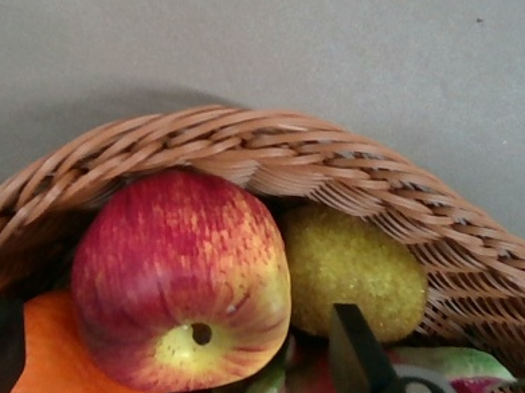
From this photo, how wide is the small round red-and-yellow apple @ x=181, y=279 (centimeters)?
About 6.6 cm.

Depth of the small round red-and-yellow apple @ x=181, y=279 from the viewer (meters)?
The depth is 0.144 m.

